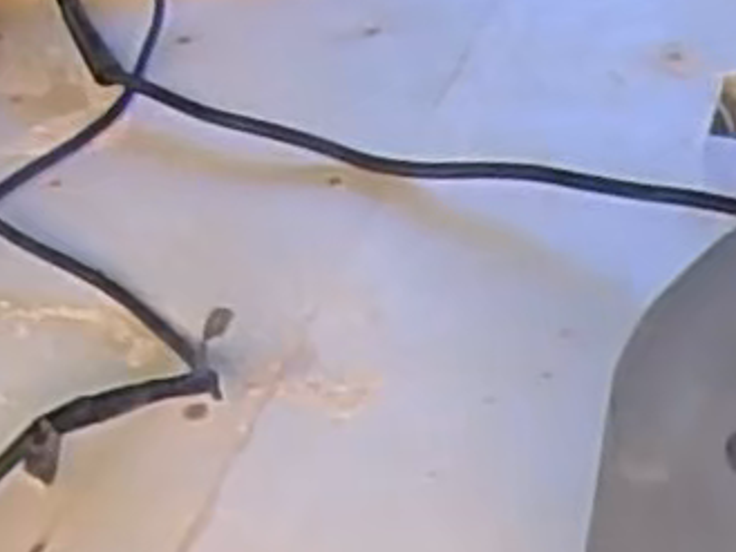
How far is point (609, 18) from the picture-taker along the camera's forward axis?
861 mm

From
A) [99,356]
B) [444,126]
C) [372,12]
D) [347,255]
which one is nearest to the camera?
[99,356]

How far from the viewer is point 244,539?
0.50 metres

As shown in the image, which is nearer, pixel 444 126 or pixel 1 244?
pixel 1 244

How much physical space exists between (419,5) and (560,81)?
126mm

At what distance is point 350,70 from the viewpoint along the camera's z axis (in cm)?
81.6

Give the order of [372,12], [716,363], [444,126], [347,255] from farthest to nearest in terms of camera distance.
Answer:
[372,12] > [444,126] > [347,255] > [716,363]

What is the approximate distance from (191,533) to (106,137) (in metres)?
0.29

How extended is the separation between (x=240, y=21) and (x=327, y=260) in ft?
0.85

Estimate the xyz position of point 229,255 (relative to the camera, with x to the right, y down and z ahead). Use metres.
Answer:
(-0.060, -0.009, 0.644)

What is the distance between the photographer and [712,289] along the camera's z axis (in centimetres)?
30.1

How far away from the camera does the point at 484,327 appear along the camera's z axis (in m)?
0.60

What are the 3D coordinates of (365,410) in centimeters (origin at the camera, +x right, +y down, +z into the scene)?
(-0.1, 5.1, 56.1)

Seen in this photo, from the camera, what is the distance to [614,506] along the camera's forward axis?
12.31 inches

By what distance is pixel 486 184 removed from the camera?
0.69 meters

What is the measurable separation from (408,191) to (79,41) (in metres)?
0.23

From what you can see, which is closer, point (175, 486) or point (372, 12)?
point (175, 486)

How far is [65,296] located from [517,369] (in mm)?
191

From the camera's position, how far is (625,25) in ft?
2.79

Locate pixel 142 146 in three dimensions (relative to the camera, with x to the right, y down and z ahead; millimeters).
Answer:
(-112, -65, 739)

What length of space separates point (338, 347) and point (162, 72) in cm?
27.8

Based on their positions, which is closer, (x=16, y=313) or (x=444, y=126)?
(x=16, y=313)

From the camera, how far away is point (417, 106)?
0.80 metres
